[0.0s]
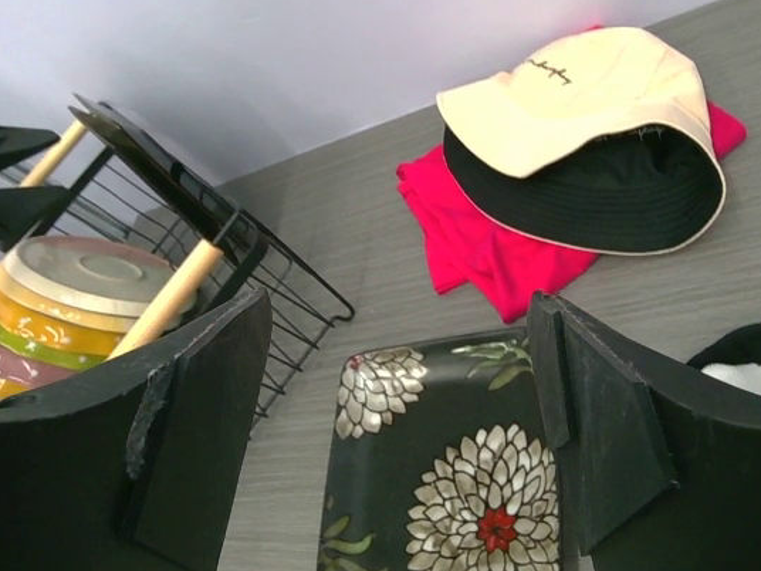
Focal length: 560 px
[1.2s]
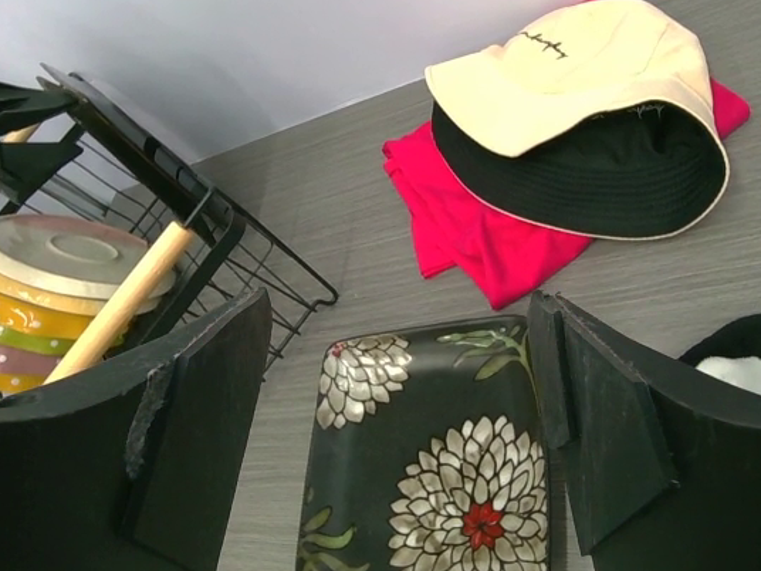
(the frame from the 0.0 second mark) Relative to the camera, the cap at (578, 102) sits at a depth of 483 mm.
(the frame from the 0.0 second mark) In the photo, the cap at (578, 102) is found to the right of the gripper.
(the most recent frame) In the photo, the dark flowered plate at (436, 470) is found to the right of the gripper.
